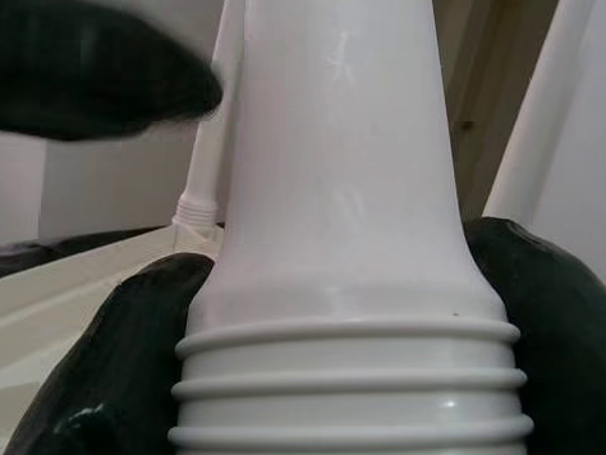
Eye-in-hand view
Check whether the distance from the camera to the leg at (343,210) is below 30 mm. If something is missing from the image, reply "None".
No.
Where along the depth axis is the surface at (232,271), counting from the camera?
66 mm.
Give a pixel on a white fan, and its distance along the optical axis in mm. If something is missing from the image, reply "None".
None
